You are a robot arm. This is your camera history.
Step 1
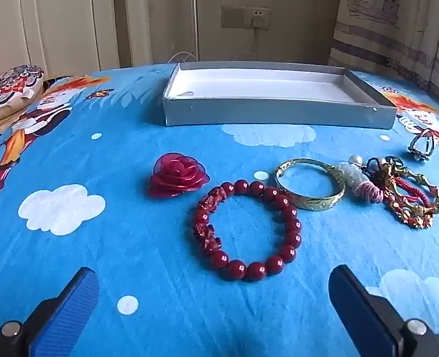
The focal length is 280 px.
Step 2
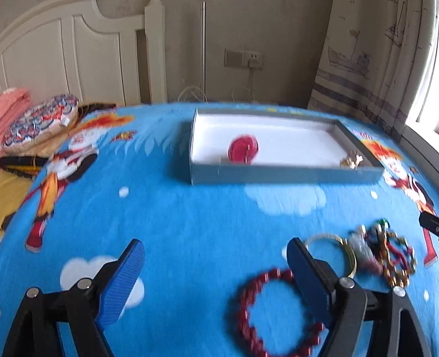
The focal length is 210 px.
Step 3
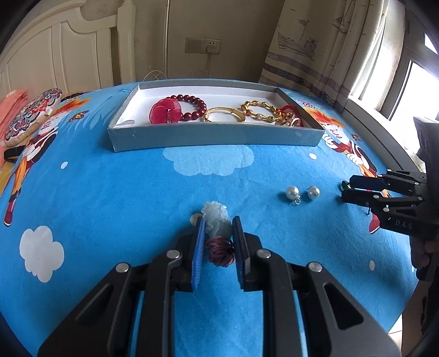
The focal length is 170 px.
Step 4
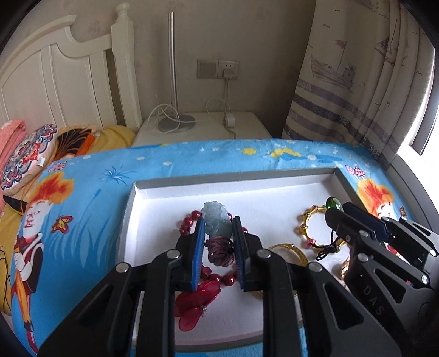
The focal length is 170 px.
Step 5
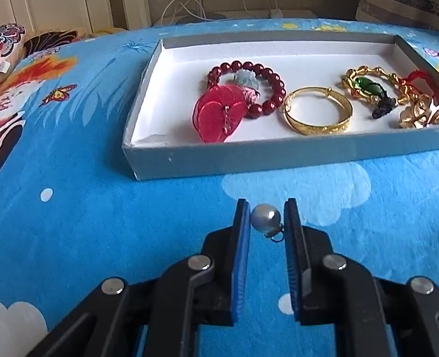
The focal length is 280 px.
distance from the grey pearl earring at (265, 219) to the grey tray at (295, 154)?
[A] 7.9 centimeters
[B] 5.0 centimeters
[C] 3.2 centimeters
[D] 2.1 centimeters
A
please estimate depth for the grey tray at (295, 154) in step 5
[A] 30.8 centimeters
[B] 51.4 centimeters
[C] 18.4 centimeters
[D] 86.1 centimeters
C
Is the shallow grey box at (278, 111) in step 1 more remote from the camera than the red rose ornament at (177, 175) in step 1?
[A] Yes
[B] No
A
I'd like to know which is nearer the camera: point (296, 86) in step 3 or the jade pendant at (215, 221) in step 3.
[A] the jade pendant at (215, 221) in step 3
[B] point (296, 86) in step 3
A
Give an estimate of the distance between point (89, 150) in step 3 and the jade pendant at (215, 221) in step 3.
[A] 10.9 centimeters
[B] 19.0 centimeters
B
